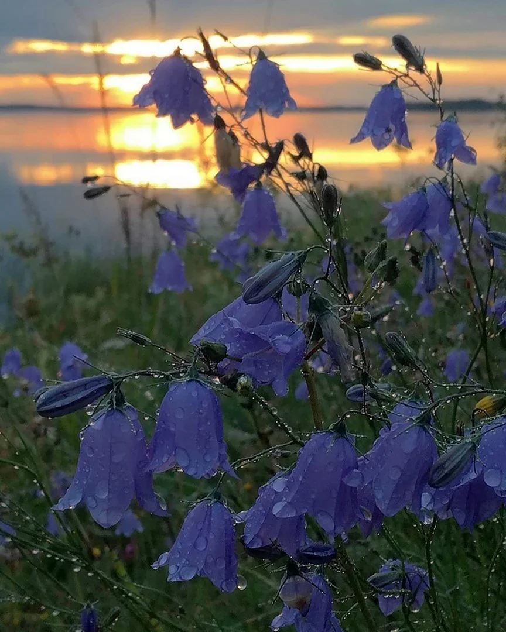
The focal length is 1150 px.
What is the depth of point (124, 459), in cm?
20.2
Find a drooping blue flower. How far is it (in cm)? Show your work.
Location: (112, 469)
Edge pixels: (105, 527), (119, 408)
Size in the image = √((119 - 105)² + (527 - 408)²) = 120 px
True size ≈ 2.1 cm
Distance = focal length × true size / size in the image = 1150 × 2.1 / 120 = 20.1 cm
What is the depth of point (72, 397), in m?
0.197
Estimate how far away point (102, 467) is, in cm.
20.2
